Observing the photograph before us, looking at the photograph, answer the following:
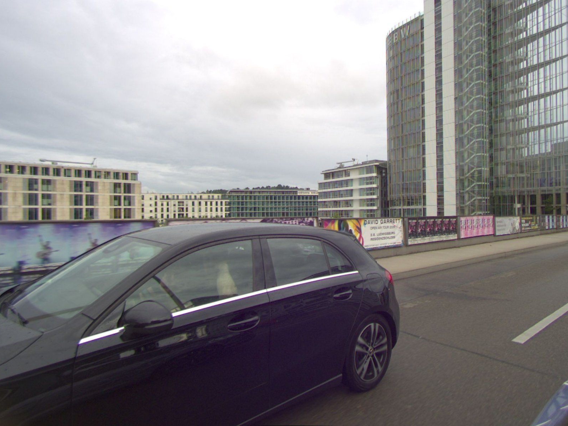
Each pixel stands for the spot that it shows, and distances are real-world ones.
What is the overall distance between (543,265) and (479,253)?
5.44 ft

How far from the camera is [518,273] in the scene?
27.0ft

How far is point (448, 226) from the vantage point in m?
12.9

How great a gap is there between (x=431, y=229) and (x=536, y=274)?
4165 millimetres

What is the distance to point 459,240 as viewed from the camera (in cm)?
1373

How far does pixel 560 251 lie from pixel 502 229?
12.9 ft

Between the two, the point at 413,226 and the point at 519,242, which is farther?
the point at 519,242

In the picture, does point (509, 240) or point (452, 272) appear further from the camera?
point (509, 240)

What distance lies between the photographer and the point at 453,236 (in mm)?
13113

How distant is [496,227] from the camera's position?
15.9 metres

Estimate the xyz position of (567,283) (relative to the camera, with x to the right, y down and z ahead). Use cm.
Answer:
(623, 142, 710)

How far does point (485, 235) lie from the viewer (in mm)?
15381

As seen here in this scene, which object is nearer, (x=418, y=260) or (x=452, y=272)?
(x=452, y=272)

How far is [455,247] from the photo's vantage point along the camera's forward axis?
1286 cm

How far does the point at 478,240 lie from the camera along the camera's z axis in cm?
1479

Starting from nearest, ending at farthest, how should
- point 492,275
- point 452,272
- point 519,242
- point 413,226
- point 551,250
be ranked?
point 492,275 < point 452,272 < point 413,226 < point 551,250 < point 519,242

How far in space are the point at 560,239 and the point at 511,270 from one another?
1135 centimetres

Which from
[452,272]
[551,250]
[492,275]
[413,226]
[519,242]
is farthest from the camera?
[519,242]

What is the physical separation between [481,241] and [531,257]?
4.16m

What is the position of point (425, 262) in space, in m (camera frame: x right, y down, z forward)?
(4.13, 1.27, 9.28)

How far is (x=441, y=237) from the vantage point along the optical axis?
12.5m

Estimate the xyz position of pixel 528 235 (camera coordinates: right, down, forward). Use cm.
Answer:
(1411, 122, 1862)

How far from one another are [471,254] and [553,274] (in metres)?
2.98
